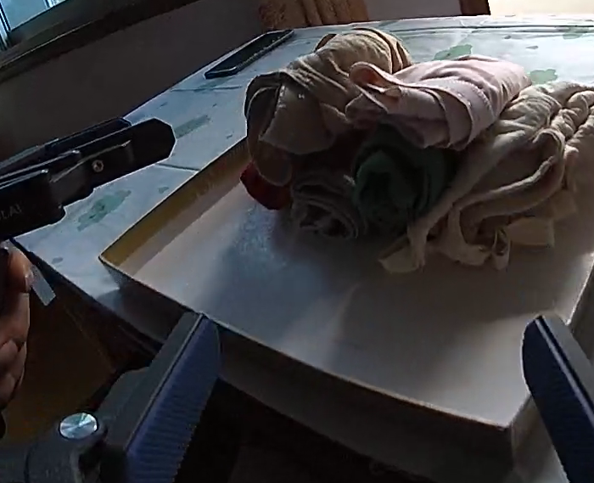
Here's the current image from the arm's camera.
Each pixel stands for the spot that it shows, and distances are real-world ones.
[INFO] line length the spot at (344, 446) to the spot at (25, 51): 1.87 m
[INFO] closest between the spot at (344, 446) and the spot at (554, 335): The spot at (554, 335)
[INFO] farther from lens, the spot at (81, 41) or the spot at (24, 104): The spot at (24, 104)
